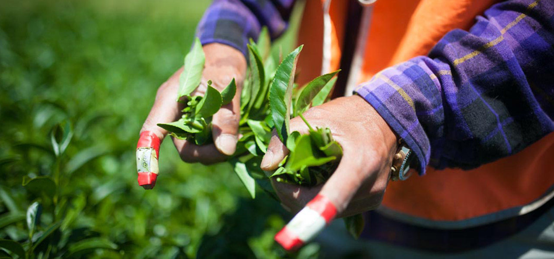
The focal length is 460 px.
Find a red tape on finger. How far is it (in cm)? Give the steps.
Location: (307, 223)
Edges: (281, 245), (331, 202)
Apparent span = √((331 - 281)² + (245 - 202)²) = 66 px
Physical span ≈ 4.1 cm
Distance = focal length × physical span / apparent span = 460 × 4.1 / 66 = 28.6 cm
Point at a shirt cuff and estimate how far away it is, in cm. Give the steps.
Location: (404, 104)
Edges: (390, 67), (424, 173)
Apparent span = √((424 - 390)² + (173 - 67)²) = 111 px
Physical span ≈ 8.9 cm
Distance = focal length × physical span / apparent span = 460 × 8.9 / 111 = 36.9 cm
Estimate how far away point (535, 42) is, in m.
0.371
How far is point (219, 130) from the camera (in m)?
0.401
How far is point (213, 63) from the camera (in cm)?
44.0
